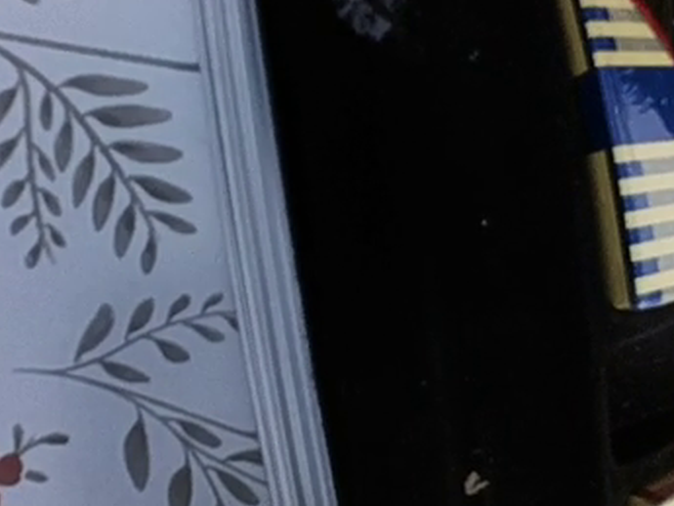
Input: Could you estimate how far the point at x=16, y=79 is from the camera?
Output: Approximately 9.4 centimetres.
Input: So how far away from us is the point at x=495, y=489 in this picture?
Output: I'd say 9.6 centimetres.
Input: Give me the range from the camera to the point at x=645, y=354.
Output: Around 10.5 centimetres.
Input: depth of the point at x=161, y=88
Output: Its depth is about 10.1 centimetres.
